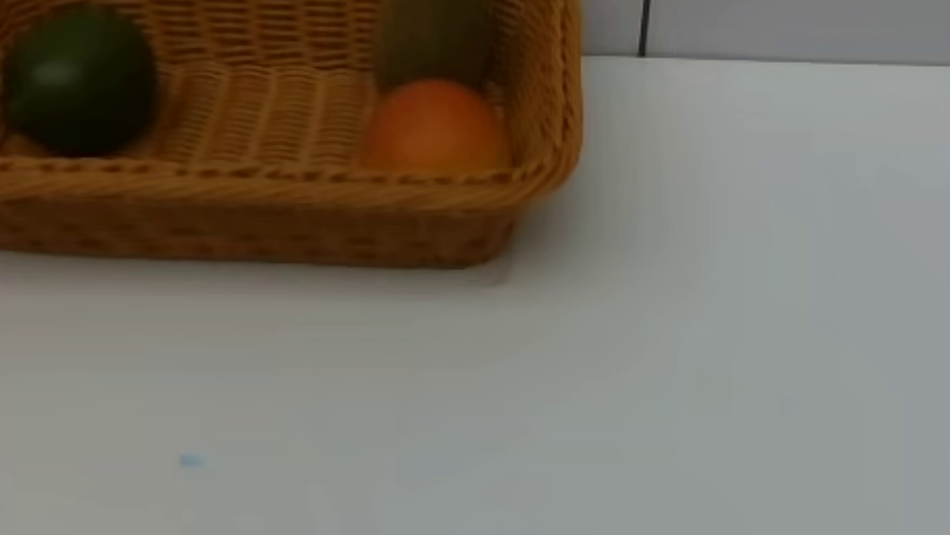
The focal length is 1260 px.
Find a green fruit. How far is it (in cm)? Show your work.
Position in the image: (81, 71)
Endpoints: (5, 79), (156, 79)
Span in pixels = 156 - 5 = 151 px
Real span ≈ 6.6 cm
Distance from the camera = focal length · real span / span in pixels = 1260 · 6.6 / 151 = 55.1 cm
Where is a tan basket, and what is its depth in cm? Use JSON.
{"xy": [243, 171], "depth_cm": 51.7}
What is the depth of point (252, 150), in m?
0.618
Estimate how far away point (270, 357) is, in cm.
52.4
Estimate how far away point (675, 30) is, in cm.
69.8
